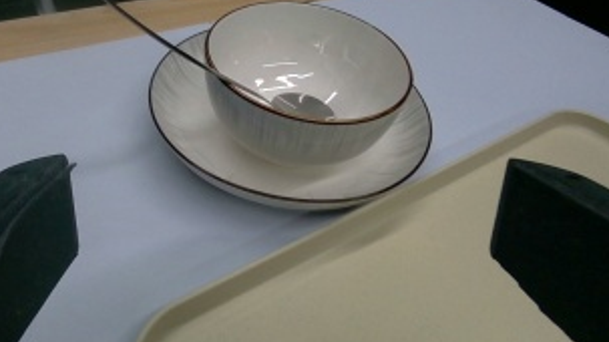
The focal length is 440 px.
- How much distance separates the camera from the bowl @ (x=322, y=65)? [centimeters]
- 28.8 centimeters.
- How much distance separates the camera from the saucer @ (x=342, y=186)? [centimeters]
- 26.1 centimeters.
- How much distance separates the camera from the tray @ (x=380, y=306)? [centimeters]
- 21.7 centimeters.
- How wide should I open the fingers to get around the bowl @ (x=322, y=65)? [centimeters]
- 11.0 centimeters.
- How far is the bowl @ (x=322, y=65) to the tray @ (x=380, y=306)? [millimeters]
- 153 millimeters.
